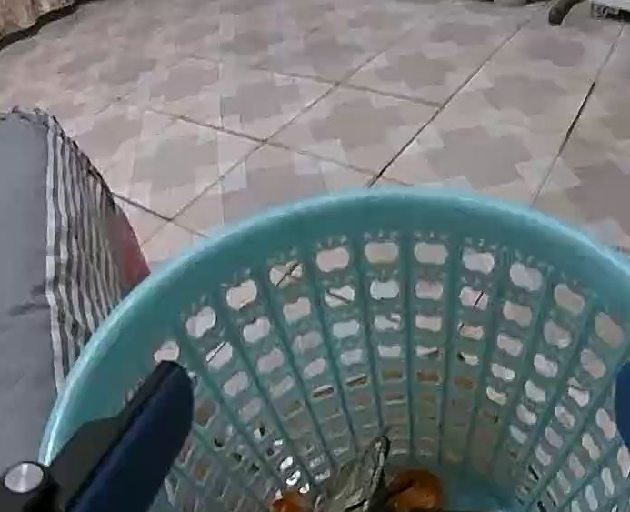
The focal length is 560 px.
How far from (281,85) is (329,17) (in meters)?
0.503

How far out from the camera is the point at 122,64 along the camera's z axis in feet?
5.852

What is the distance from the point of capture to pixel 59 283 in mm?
298

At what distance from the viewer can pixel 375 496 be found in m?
0.278

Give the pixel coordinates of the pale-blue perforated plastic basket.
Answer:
[400, 425]

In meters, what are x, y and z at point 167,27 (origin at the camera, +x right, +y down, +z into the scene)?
(-0.593, -0.858, 1.990)

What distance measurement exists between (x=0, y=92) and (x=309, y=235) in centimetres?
206.5

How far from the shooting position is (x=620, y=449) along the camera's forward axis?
0.718ft

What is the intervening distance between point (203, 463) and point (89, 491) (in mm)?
209

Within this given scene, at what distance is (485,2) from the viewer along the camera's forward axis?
5.777 ft

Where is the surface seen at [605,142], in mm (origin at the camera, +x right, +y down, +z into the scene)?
(627, -242, 1084)

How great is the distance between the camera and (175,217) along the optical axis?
1109 millimetres

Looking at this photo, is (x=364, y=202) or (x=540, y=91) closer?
(x=364, y=202)

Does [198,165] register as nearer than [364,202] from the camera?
No

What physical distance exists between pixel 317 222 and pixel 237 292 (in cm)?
5.1

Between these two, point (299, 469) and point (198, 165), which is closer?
point (299, 469)

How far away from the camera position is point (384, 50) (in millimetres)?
1544

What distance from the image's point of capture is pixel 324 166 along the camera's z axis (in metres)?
1.160
